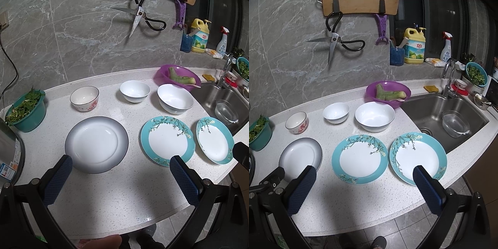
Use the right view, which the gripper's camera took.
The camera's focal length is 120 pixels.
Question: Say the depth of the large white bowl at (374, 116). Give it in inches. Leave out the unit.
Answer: 20.4

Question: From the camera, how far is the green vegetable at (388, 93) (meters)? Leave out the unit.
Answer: 0.557

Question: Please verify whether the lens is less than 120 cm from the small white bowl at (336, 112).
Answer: yes

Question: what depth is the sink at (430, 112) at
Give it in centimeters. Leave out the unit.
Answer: 79.0

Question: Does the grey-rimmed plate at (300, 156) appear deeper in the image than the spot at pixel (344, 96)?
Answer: no

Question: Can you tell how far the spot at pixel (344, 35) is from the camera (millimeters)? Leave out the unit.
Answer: 379

